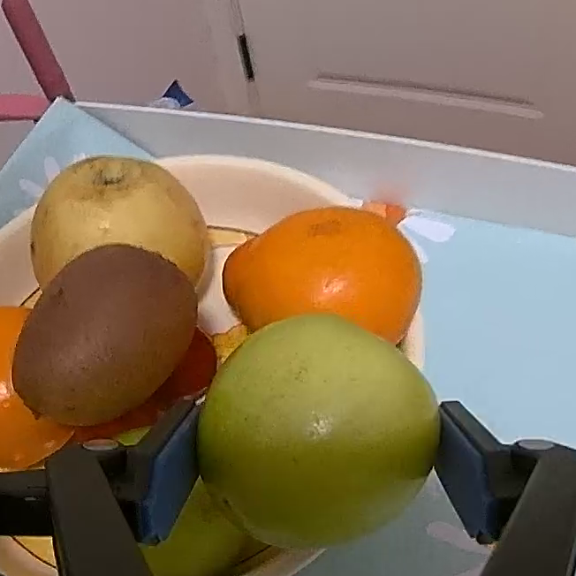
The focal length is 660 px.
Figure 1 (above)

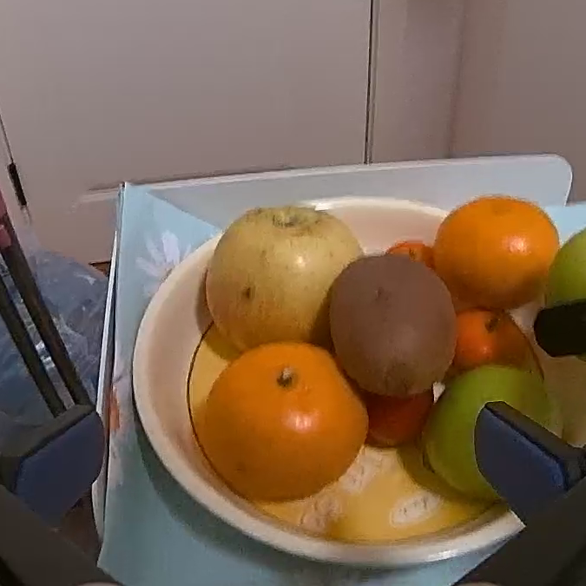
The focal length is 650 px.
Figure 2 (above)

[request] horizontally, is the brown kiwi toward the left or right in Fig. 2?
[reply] right
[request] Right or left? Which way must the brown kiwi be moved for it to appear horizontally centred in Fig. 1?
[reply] right
